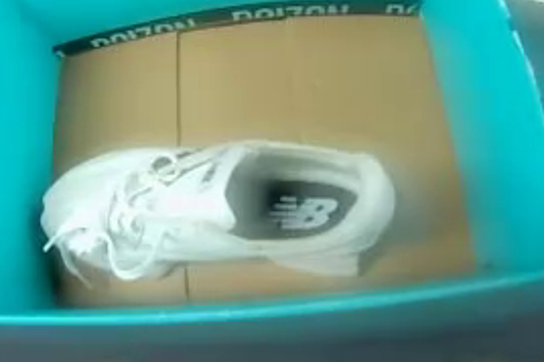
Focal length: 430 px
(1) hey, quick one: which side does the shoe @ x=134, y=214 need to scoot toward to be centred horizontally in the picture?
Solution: right
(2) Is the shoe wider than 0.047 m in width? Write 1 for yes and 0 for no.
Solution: 1
